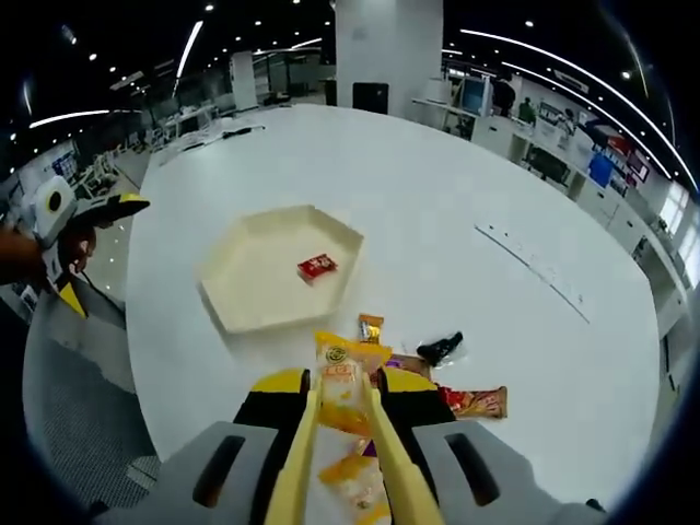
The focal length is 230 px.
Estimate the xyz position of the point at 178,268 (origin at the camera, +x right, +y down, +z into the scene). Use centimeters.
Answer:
(-27.1, 0.1, 30.6)

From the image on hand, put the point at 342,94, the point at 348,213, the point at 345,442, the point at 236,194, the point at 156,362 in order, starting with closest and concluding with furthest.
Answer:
the point at 345,442 → the point at 156,362 → the point at 348,213 → the point at 236,194 → the point at 342,94

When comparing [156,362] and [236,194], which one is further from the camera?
[236,194]

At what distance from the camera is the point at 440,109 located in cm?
229.3

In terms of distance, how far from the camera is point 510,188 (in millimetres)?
493

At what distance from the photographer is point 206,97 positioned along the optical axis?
3.709 meters

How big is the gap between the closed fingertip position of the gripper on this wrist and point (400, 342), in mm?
117

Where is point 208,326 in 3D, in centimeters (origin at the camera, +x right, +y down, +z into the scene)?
(-16.8, 7.2, 24.2)

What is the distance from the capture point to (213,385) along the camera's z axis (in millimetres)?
194

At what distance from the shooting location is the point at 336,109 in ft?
3.709

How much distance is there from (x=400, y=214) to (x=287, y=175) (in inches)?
11.18

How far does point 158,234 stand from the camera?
37.1 centimetres

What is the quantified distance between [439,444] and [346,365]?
8.7cm

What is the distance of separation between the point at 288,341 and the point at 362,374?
132mm

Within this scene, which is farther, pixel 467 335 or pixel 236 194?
pixel 236 194

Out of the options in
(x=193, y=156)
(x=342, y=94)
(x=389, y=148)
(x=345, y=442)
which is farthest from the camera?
(x=342, y=94)

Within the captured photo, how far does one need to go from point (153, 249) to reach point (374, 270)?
16.51 inches

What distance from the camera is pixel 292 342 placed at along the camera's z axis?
0.233m

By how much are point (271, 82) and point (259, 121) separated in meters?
5.269

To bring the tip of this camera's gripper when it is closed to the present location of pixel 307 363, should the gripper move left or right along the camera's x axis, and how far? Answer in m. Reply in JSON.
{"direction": "left", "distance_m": 0.049}

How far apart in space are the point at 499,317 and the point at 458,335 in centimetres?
7.8

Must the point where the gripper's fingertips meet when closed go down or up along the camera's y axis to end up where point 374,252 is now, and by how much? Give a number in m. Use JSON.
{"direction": "up", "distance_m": 0.078}

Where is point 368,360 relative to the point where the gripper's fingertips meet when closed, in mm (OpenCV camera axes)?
(3, 3, 10)

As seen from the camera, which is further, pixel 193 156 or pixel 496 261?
pixel 193 156

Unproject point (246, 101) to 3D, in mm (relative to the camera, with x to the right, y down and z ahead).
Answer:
(-2493, -4220, 4317)

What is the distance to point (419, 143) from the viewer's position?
674 mm

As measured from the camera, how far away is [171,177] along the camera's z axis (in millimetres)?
589
